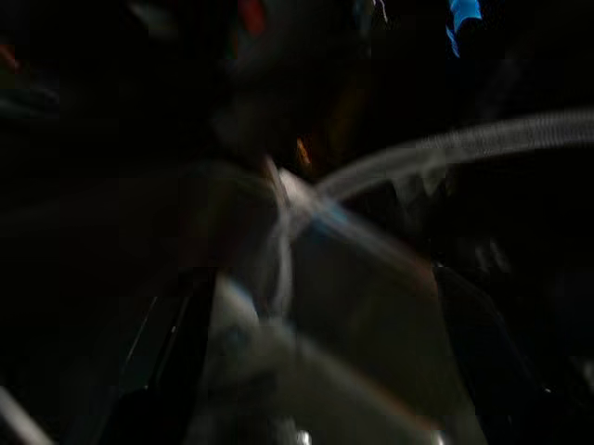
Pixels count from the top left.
Is the point at (231, 236) in excess of 200 mm from the lens? Yes or no? yes
how far away is the point at (226, 197) from the camera in this shot
Answer in mm. Digits only. 486
Compute the depth of the point at (232, 360) in camera coordinates. Answer in mm. Digits only. 477
